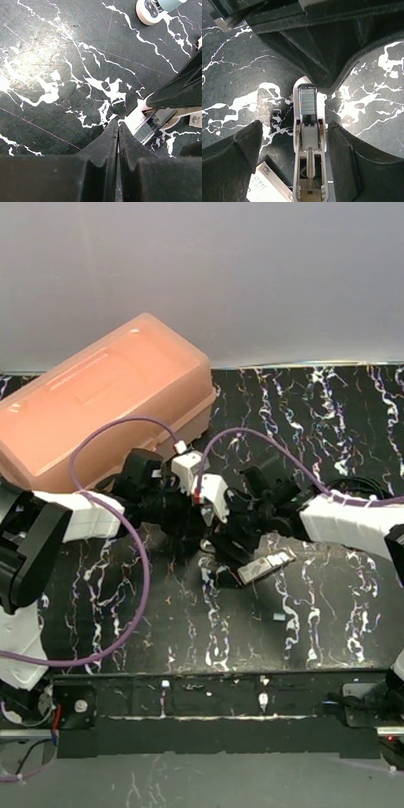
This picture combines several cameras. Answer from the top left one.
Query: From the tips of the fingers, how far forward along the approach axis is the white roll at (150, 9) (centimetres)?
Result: 8.9 centimetres.
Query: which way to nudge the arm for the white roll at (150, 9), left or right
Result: Right.
